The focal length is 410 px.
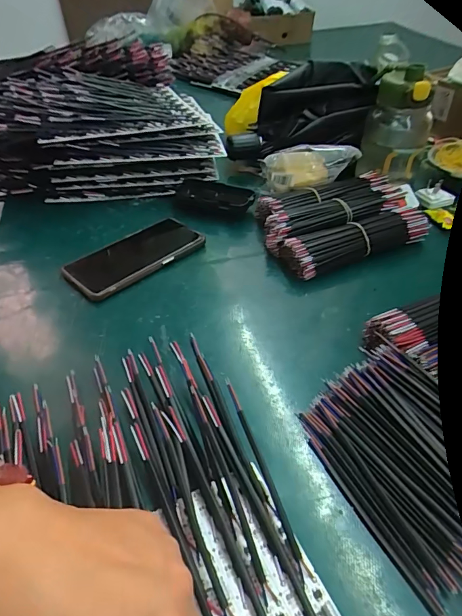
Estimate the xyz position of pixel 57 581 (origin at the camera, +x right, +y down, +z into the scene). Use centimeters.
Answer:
(-7.1, 11.3, 16.7)

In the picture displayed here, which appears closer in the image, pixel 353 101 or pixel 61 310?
pixel 61 310

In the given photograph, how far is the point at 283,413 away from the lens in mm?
338

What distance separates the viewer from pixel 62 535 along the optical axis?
0.182 m

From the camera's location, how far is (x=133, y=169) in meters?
0.586

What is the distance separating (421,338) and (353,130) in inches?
13.92

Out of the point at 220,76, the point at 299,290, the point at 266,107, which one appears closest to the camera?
the point at 299,290

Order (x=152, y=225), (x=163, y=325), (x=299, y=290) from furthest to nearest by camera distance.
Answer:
(x=152, y=225) → (x=299, y=290) → (x=163, y=325)

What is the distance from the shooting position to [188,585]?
0.626ft

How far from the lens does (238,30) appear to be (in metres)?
1.048

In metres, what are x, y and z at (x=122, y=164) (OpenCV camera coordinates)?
(-0.153, -0.204, 0.576)

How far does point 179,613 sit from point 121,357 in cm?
22.9

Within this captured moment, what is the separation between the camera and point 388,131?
55.9cm

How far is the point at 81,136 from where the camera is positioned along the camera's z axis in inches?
21.39

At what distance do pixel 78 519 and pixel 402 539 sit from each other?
0.664 ft

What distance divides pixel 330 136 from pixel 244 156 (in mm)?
135

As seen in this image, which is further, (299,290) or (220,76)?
(220,76)

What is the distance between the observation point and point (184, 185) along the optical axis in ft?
1.953

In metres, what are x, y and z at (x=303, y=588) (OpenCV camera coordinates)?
(0.044, 0.169, 0.245)

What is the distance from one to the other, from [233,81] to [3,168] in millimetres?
560

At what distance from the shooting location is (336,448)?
1.022ft

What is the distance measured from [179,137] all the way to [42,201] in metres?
0.223

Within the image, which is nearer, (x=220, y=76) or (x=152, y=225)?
(x=152, y=225)
